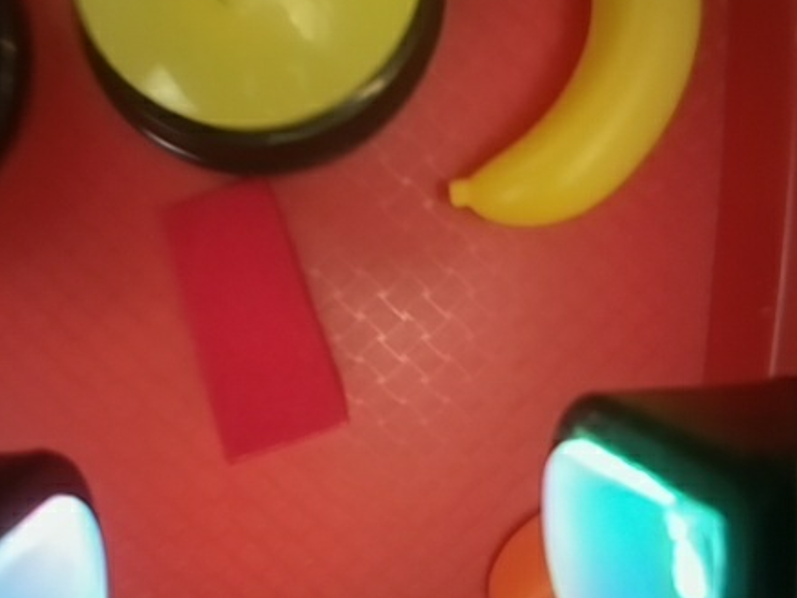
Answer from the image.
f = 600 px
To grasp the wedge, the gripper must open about 3.1 centimeters.
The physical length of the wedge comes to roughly 6.5 centimeters.
